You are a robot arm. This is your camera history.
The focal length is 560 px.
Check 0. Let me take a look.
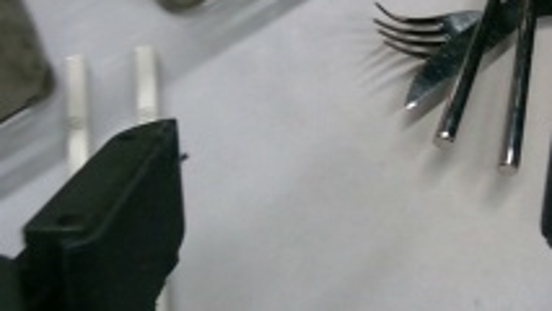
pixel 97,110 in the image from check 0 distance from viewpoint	21 cm.
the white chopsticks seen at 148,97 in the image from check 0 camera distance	21 cm.
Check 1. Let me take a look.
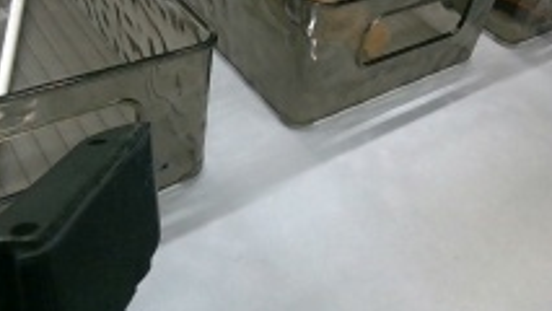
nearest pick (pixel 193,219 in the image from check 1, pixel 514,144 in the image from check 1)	Pixel 193,219 in the image from check 1.
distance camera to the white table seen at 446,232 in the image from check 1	26 cm.
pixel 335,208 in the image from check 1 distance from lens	26 cm.
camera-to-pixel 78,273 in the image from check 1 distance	7 cm.
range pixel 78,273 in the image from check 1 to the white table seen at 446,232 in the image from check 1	21 cm.
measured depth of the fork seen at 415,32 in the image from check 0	23 cm.
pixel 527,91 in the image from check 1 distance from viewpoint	34 cm.
